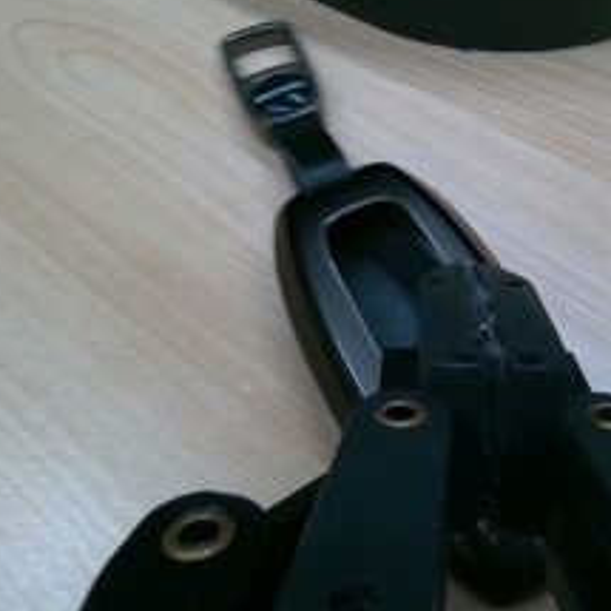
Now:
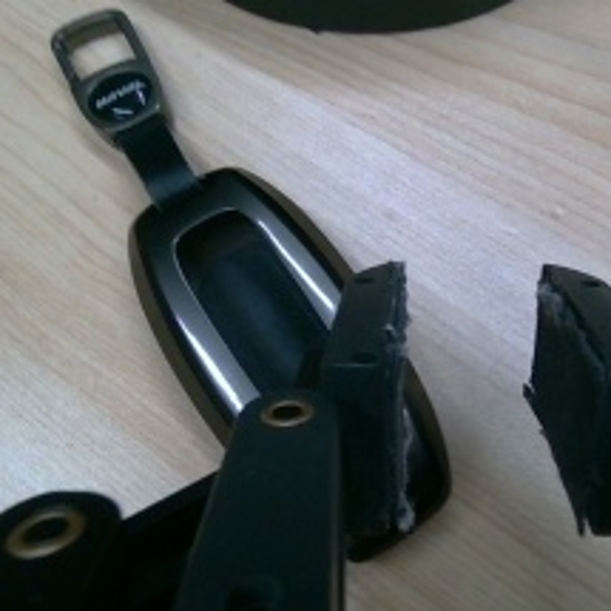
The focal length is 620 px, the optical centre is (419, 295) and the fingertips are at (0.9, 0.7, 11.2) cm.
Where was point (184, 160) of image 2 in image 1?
[338, 152]
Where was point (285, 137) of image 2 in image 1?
[438, 145]
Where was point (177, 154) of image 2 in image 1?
[332, 147]
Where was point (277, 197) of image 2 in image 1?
[432, 193]
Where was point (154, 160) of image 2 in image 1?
[308, 153]
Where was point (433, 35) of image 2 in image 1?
[583, 52]
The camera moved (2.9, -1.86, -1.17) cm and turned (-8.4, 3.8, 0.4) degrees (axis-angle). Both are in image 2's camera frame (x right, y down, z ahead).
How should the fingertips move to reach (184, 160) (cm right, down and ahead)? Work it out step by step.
In image 1: (338, 152)
Lens distortion: small
With the camera's turn undone = (338, 152) rotated by (8.4, -3.8, -0.4) degrees = (289, 51)
Parallax in y = 51 - 160 = -109 px
Pixels from centre = 51 - 295 = -244 px
Depth = (focal length * move down - pixels from centre * move ahead) / parallax = (620 * (-1.86) - (-244) * (-1.17)) / (-109) = (-1153.2 - 285.48) / (-109) = -1438.68 / (-109) = 13.2 cm
Right of the camera = (x - centre x) * depth / focal length = (184 - 419) * 13.2 / 620 = -5.0 cm
Down from the camera = (y - centre y) * depth / focal length = (160 - 295) * 13.2 / 620 = -2.9 cm
Offset = (right, down, depth) - fingertips = (-5.0, -2.9, 13.2) - (0.9, 0.7, 11.2) = (-5.9, -3.6, 2.0) cm
Between the fingers? no
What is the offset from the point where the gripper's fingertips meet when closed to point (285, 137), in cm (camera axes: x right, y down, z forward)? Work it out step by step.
In image 1: (438, 145)
Lens distortion: small
With the camera's turn undone = (438, 145) rotated by (8.4, -3.8, -0.4) degrees = (395, 44)
Parallax in x = 395 - 285 = 110 px
Pixels from centre = 395 - 419 = -24 px
Depth = (focal length * move right - pixels from centre * move ahead) / parallax = (620 * 2.9 - (-24) * (-1.17)) / 110 = (1798 - 28.08) / 110 = 1769.92 / 110 = 16.1 cm
Right of the camera = (x - centre x) * depth / focal length = (285 - 419) * 16.1 / 620 = -3.5 cm
Down from the camera = (y - centre y) * depth / focal length = (137 - 295) * 16.1 / 620 = -4.1 cm
Offset = (right, down, depth) - fingertips = (-3.5, -4.1, 16.1) - (0.9, 0.7, 11.2) = (-4.4, -4.8, 4.9) cm
Between the fingers? no
